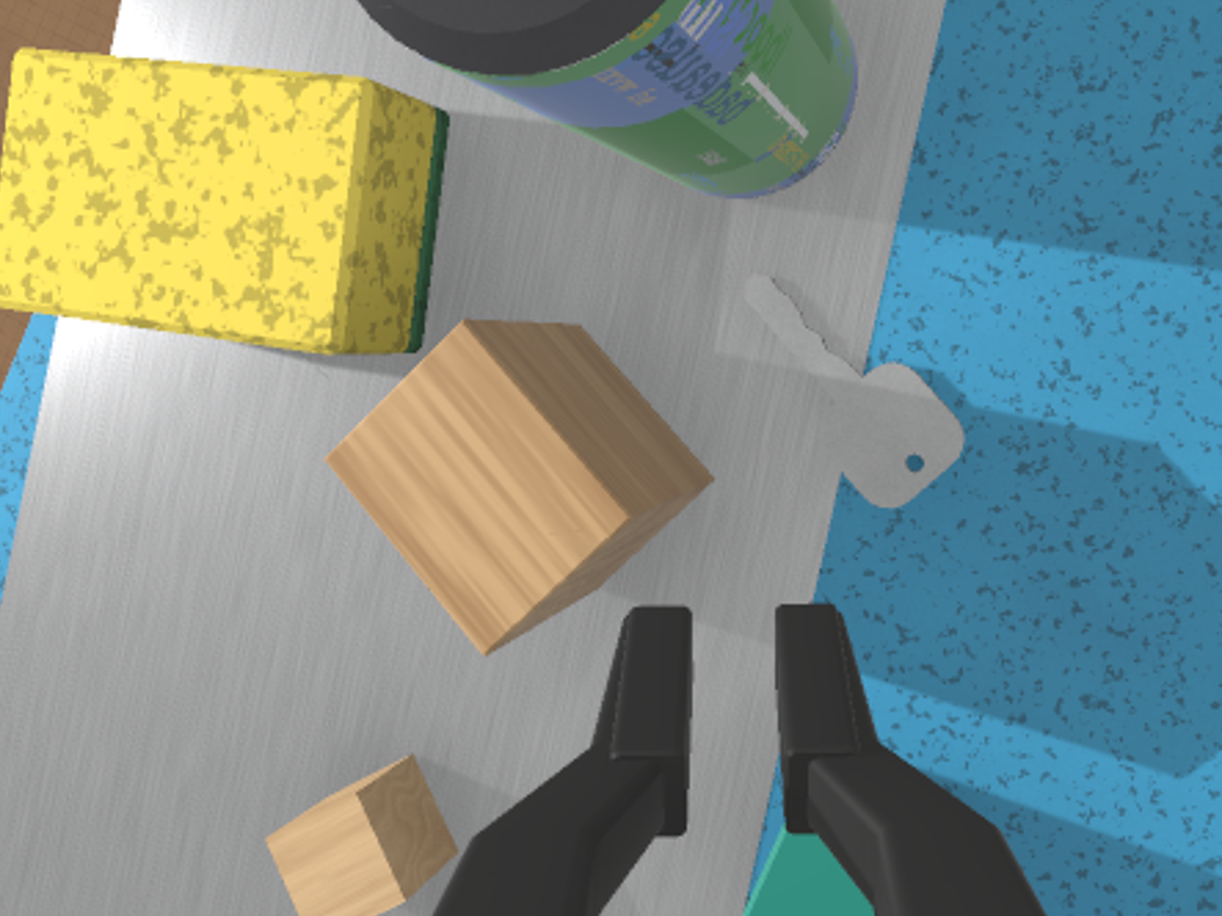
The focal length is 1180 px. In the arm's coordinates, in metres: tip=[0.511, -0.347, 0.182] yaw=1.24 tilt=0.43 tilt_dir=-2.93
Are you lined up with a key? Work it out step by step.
Key: at (867, 409)
Where the gripper would land: (820, 546)
Error right in the image ≈ 0.011 m
Error up in the image ≈ 0.031 m
Image right, in the arm's axes = (cos(yaw), sin(yaw)) = (cos(1.24), sin(1.24)) = (0.325, 0.946)
Image up, in the arm's axes = (-sin(yaw), cos(yaw)) = (-0.946, 0.325)
Move = error right × image right + error up × image up = 0.011 × (0.325, 0.946) + 0.031 × (-0.946, 0.325) = (-0.026, 0.020) m
New position = tip + move = (0.511, -0.347) + (-0.026, 0.020) = (0.485, -0.327) m
Distance to move = √((-0.026)² + 0.020²) = 0.033 m
Lined up (within 0.02 m)? 0.033 ≥ 0.02, so no
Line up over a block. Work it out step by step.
Block: at (517, 473)
Where the gripper would land: (820, 546)
Error right in the image ≈ -0.046 m
Error up in the image ≈ 0.022 m
Image right, in the arm's axes = (cos(yaw), sin(yaw)) = (cos(1.24), sin(1.24)) = (0.325, 0.946)
Image up, in the arm's axes = (-sin(yaw), cos(yaw)) = (-0.946, 0.325)
Move = error right × image right + error up × image up = -0.046 × (0.325, 0.946) + 0.022 × (-0.946, 0.325) = (-0.036, -0.036) m
New position = tip + move = (0.511, -0.347) + (-0.036, -0.036) = (0.475, -0.383) m
Distance to move = √((-0.036)² + (-0.036)²) = 0.051 m
Lined up already (within 0.02 m)? 0.051 ≥ 0.02, so no
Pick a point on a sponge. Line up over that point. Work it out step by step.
Sponge: at (219, 202)
Where the gripper would land: (820, 546)
Error right in the image ≈ -0.125 m
Error up in the image ≈ 0.078 m
Image right, in the arm's axes = (cos(yaw), sin(yaw)) = (cos(1.24), sin(1.24)) = (0.325, 0.946)
Image up, in the arm's axes = (-sin(yaw), cos(yaw)) = (-0.946, 0.325)
Move = error right × image right + error up × image up = -0.125 × (0.325, 0.946) + 0.078 × (-0.946, 0.325) = (-0.114, -0.093) m
New position = tip + move = (0.511, -0.347) + (-0.114, -0.093) = (0.397, -0.440) m
Distance to move = √((-0.114)² + (-0.093)²) = 0.147 m
Lined up already (within 0.02 m)? 0.147 ≥ 0.02, so no
